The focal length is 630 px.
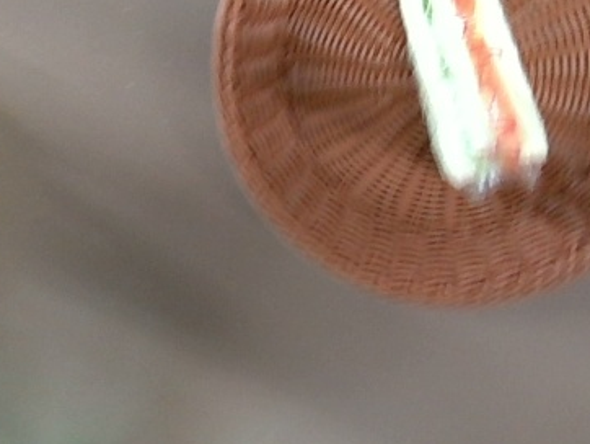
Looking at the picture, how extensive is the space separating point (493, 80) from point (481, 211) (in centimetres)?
13.8

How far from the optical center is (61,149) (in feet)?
1.670

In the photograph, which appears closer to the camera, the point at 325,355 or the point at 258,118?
the point at 258,118

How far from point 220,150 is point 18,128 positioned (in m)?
0.169

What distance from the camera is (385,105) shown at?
1.420ft

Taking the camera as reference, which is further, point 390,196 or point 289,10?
point 390,196

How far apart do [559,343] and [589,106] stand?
18.1cm

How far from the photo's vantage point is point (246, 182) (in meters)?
0.427

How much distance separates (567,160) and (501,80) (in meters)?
0.127

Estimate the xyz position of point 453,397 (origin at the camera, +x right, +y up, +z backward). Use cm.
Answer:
(13.1, -14.5, -51.4)

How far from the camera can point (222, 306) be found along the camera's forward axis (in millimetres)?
530

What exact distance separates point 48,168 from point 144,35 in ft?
0.465

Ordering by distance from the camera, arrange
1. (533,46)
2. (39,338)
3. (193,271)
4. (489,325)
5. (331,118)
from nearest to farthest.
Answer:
(533,46)
(331,118)
(489,325)
(193,271)
(39,338)

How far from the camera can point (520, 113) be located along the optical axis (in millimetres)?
318

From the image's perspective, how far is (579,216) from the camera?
41.3 centimetres

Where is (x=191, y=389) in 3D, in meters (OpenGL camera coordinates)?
(-0.095, -0.153, -0.569)

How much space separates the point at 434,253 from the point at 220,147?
17.6 centimetres

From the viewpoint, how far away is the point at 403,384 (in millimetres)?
520

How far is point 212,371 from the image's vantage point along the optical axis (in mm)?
557

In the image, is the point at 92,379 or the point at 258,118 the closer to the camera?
the point at 258,118

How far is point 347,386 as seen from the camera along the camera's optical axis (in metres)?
0.532

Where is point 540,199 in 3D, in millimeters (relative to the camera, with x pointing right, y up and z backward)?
(167, 14, -433)

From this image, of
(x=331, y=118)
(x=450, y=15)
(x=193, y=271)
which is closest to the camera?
(x=450, y=15)
